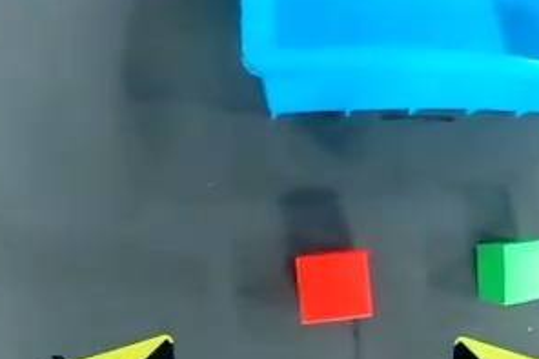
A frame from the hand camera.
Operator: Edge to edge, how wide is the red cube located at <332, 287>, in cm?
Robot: 3.1 cm
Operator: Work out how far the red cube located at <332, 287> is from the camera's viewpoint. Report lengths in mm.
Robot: 158 mm
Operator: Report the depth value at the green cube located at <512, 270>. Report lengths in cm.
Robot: 16.0 cm
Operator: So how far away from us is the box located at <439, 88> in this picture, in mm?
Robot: 158 mm
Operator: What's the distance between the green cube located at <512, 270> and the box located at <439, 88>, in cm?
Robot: 9.0 cm
